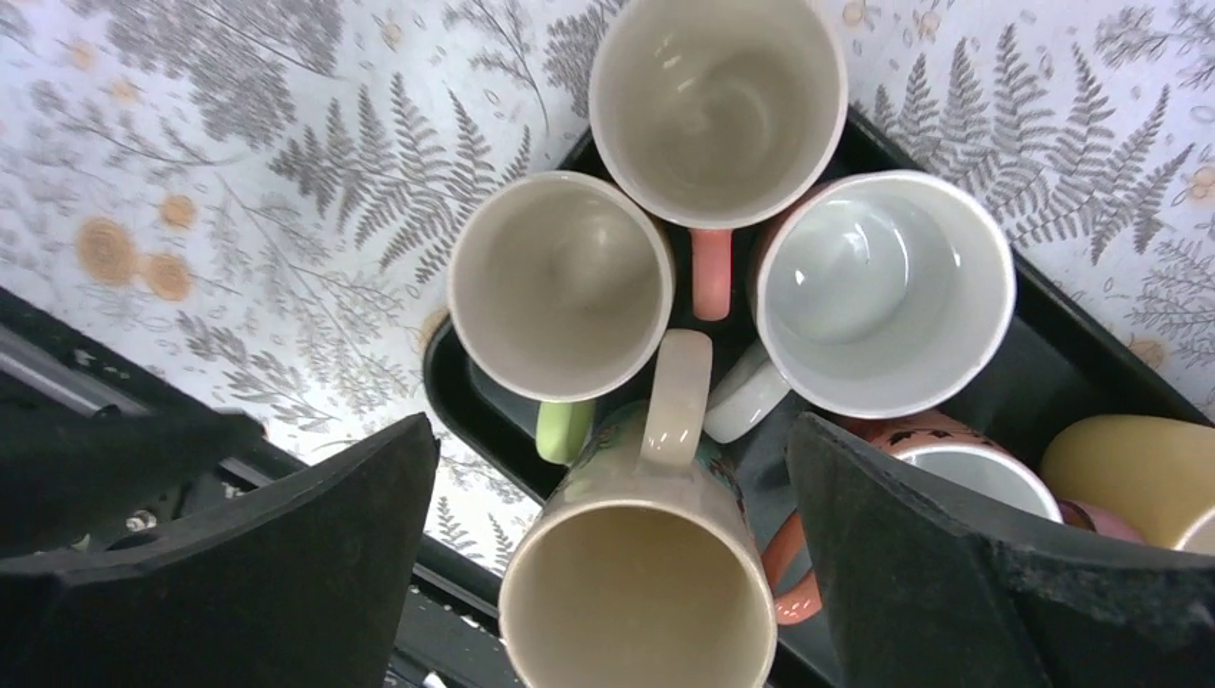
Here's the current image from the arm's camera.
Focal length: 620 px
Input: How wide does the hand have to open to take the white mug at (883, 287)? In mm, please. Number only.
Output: 88
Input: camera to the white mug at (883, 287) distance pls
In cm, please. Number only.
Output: 29.6
